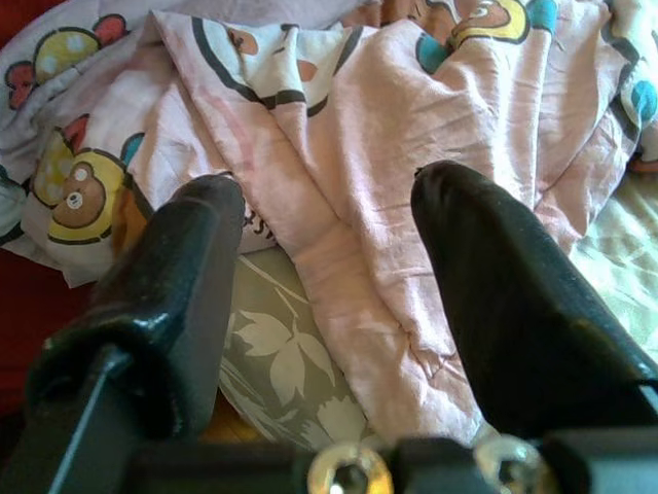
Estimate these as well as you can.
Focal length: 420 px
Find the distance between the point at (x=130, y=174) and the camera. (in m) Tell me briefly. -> The point at (x=130, y=174) appears at a camera distance of 0.305 m.
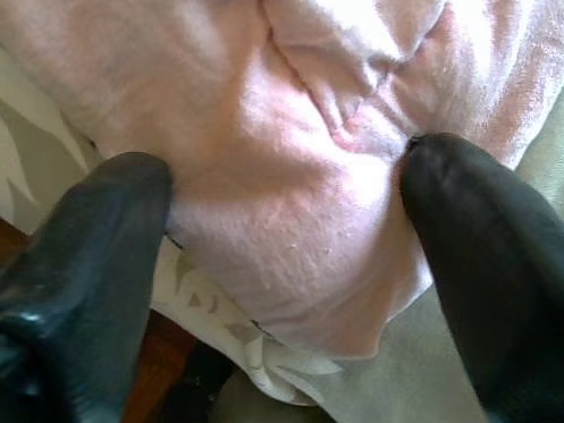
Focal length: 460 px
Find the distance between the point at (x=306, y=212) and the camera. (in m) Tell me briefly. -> The point at (x=306, y=212) appears at a camera distance of 0.093 m.
